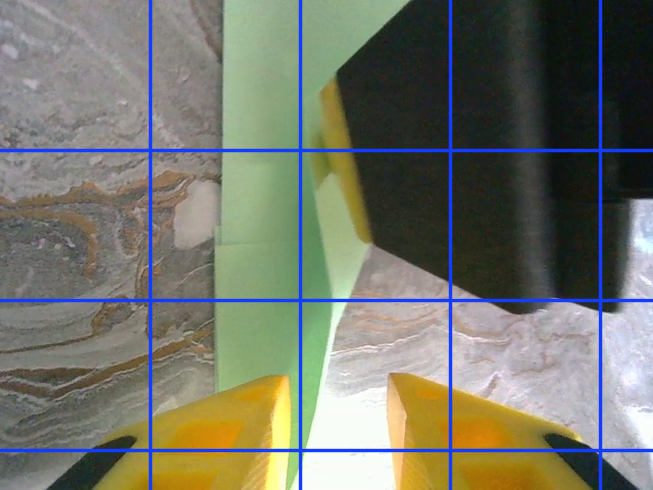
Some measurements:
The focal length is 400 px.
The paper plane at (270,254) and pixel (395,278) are 2.1 inches apart.
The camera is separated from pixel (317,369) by 5.1 inches.
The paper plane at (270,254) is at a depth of 4.7 inches.
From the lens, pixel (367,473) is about 5.7 inches away.
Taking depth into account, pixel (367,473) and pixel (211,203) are 4.3 inches apart.
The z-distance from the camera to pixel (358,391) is 5.5 inches.
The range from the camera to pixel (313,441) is 5.1 inches.
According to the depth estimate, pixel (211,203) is 4.3 inches from the camera.
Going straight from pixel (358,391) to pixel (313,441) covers 0.9 inches.
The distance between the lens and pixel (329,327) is 5.2 inches.
